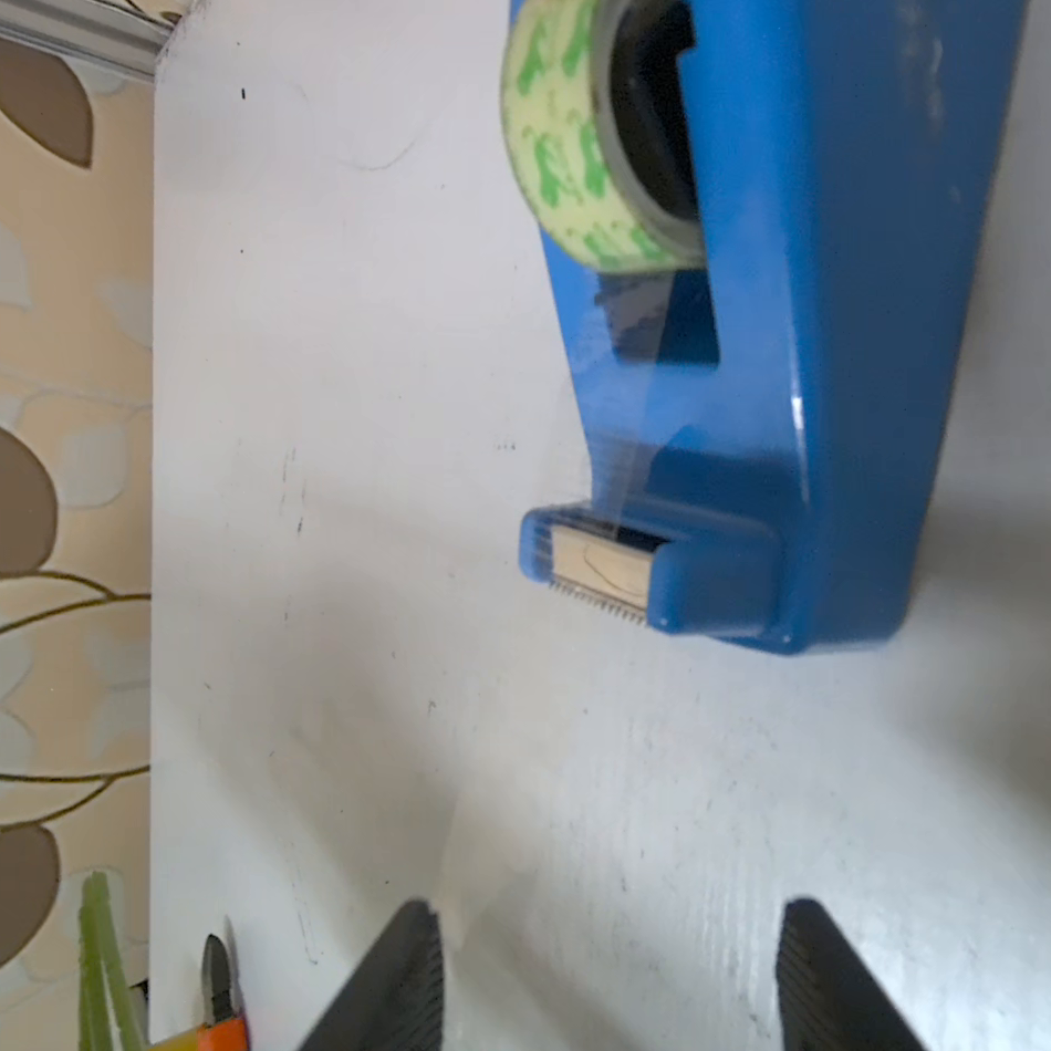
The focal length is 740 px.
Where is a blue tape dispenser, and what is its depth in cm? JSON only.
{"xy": [766, 44], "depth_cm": 8.1}
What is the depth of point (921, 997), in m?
0.12
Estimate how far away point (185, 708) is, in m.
0.49
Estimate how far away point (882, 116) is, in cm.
8.9
